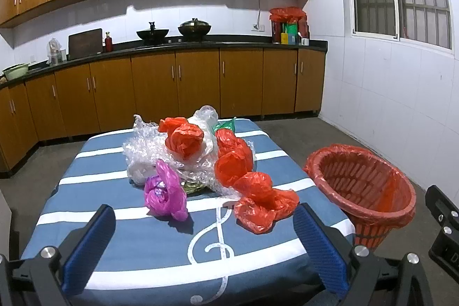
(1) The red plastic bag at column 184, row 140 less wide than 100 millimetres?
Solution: Yes.
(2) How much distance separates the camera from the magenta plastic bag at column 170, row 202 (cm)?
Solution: 29.3
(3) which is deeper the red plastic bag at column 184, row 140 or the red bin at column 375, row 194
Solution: red bin
